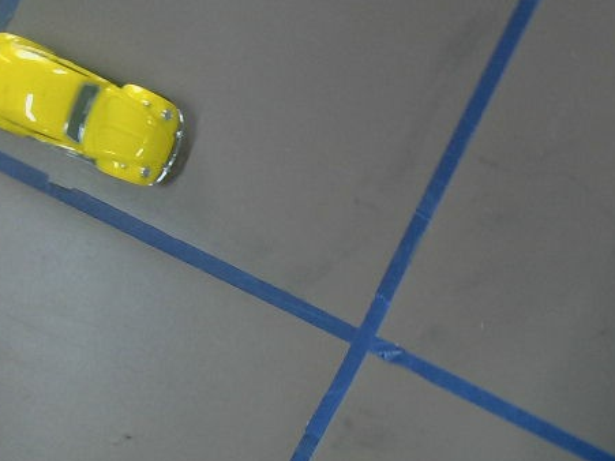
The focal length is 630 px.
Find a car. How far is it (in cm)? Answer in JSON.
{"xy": [17, 85], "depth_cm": 30.5}
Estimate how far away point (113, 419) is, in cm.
36.3
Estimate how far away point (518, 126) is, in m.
0.353
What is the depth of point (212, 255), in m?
0.354
